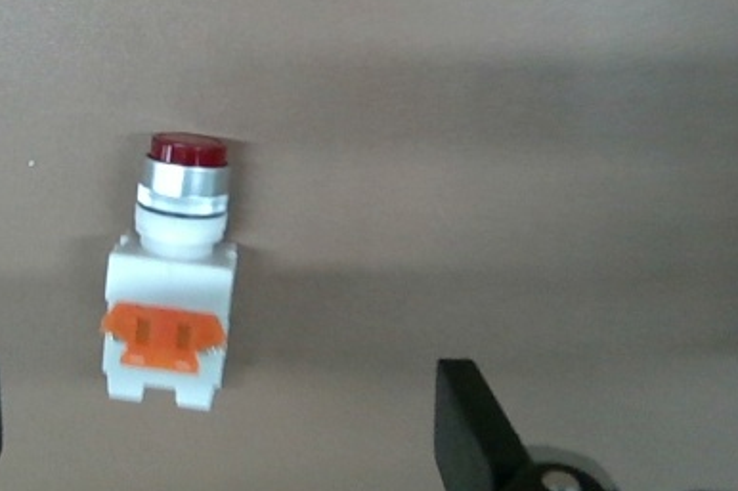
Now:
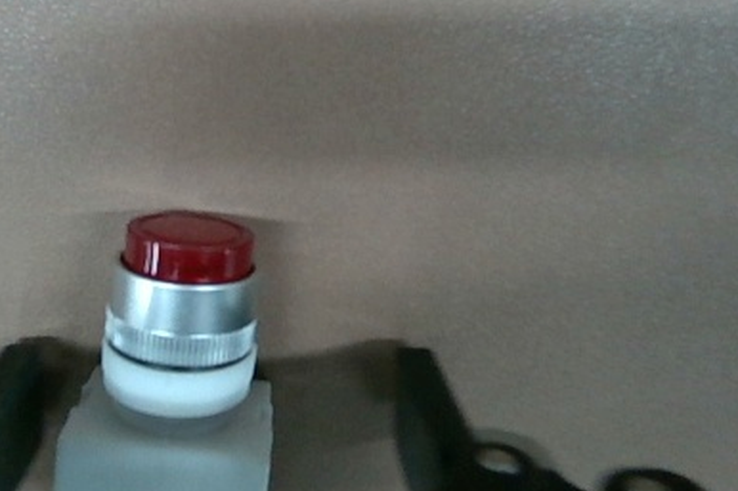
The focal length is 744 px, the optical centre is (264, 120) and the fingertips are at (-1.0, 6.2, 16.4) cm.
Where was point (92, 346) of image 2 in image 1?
[129, 220]
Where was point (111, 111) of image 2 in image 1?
[142, 70]
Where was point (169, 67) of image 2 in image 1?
[178, 45]
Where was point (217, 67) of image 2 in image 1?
[208, 46]
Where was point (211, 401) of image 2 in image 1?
[198, 236]
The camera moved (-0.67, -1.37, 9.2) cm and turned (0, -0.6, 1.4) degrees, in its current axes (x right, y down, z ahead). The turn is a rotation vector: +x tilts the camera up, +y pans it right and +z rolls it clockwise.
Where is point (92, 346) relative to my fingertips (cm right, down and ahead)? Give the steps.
In image 1: (129, 220)
Lens distortion: small
Corrected for the turn = (129, 220) rotated by (0, 0.6, -1.4) degrees = (140, 223)
Parallax in y = 223 − 346 = -123 px
Pixels from centre = 223 − 120 = 103 px
Depth = (focal length × move down − pixels from centre × move ahead) ÷ parallax = (744 × (-1.37) − 103 × 9.2) ÷ (-123) = (-1019.28 − 947.6) ÷ (-123) = -1966.88 ÷ (-123) = 16.0 cm
Right of the camera = (x − centre x) × depth ÷ focal length = (92 − 264) × 16.0 ÷ 744 = -3.7 cm
Down from the camera = (y − centre y) × depth ÷ focal length = (346 − 120) × 16.0 ÷ 744 = 4.9 cm
From the fingertips = (right, down, depth) − fingertips = (-3.7, 4.9, 16.0) − (-1.0, 6.2, 16.4) = (-2.7, -1.3, -0.4) cm
Is that point where the fingertips would close? maybe
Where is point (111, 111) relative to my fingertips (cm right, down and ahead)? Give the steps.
In image 1: (142, 70)
Lens distortion: small
Corrected for the turn = (142, 70) rotated by (0, 0.6, -1.4) degrees = (149, 73)
Parallax in x = 149 − 111 = 38 px
Pixels from centre = 149 − 264 = -115 px
Depth = (focal length × move right − pixels from centre × move ahead) ÷ parallax = (744 × (-0.67) − (-115) × 9.2) ÷ 38 = (-498.48 − (-1058)) ÷ 38 = 559.52 ÷ 38 = 14.7 cm
Right of the camera = (x − centre x) × depth ÷ focal length = (111 − 264) × 14.7 ÷ 744 = -3.0 cm
Down from the camera = (y − centre y) × depth ÷ focal length = (111 − 120) × 14.7 ÷ 744 = -0.2 cm
From the fingertips = (right, down, depth) − fingertips = (-3.0, -0.2, 14.7) − (-1.0, 6.2, 16.4) = (-2.0, -6.4, -1.7) cm
Is that point where the fingertips would close? no
